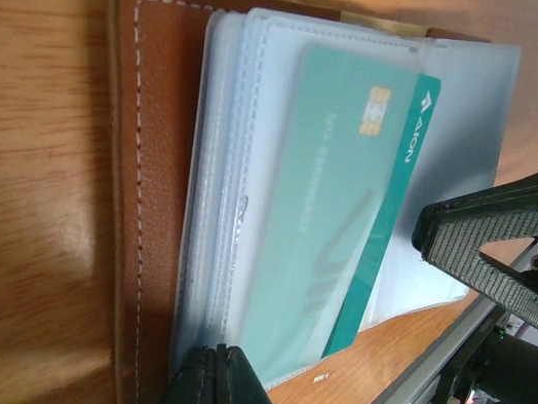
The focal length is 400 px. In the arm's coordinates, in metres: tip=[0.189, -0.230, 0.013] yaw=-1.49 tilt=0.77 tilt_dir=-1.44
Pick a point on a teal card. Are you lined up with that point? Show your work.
Teal card: at (351, 151)
Spot straight below the gripper: (194, 352)
Gap right in the image ≈ 0.036 m
Gap up in the image ≈ 0.048 m
Image right, in the arm's axes = (cos(yaw), sin(yaw)) = (cos(-1.49), sin(-1.49)) = (0.081, -0.997)
Image up, in the arm's axes = (-sin(yaw), cos(yaw)) = (0.997, 0.081)
Move = gap right × image right + gap up × image up = 0.036 × (0.081, -0.997) + 0.048 × (0.997, 0.081) = (0.051, -0.032) m
Target = tip + move = (0.189, -0.230) + (0.051, -0.032) = (0.240, -0.262) m
Length of the move = √(0.051² + (-0.032)²) = 0.060 m
Lined up (within 0.02 m)? 0.060 ≥ 0.02, so no
